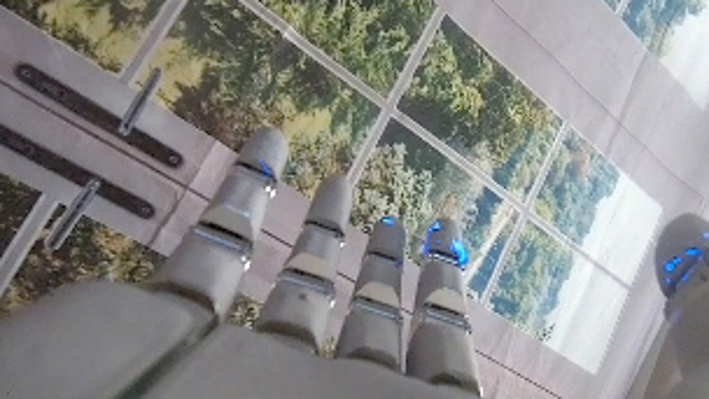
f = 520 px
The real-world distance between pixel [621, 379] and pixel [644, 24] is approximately 16.6 inches.
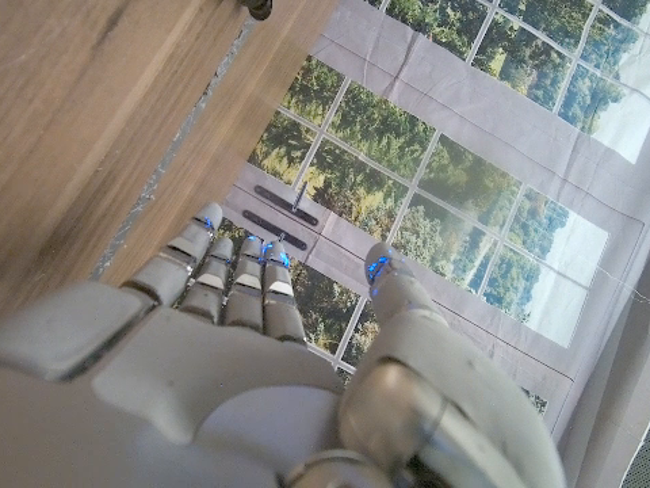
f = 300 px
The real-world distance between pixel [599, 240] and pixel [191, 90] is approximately 29.8 inches.
